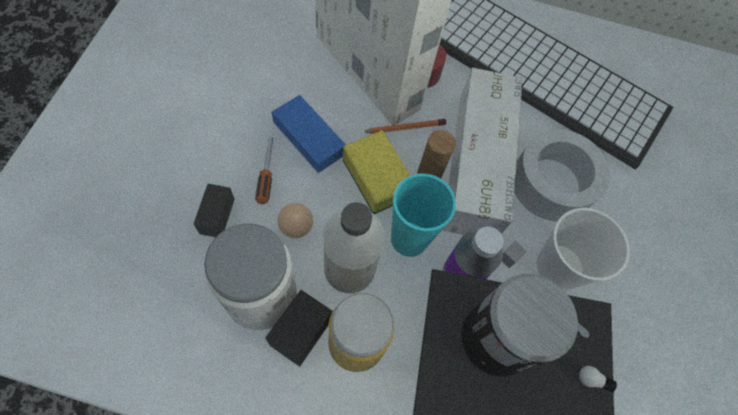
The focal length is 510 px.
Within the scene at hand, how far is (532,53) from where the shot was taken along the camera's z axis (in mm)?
776

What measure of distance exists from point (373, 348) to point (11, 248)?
458 millimetres

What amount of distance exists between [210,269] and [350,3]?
372 mm

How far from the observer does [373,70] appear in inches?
26.81

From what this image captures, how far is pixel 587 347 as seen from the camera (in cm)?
52.5

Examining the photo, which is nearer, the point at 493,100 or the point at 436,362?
the point at 436,362

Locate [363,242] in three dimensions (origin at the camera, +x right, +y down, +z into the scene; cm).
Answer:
(-0.5, 3.4, 50.2)

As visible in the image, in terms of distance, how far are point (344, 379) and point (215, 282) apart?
19.7 cm

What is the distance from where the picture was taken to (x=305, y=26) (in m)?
0.787

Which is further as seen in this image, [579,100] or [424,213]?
[579,100]

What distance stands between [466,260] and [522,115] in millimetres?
299

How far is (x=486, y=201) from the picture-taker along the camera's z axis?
23.96 inches

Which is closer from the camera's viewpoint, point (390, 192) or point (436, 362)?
point (436, 362)

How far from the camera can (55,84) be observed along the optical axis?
67.24 inches

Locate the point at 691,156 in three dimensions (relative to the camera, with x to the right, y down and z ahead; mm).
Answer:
(468, -73, 739)

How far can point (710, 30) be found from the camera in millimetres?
882

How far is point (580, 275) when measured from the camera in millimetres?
556
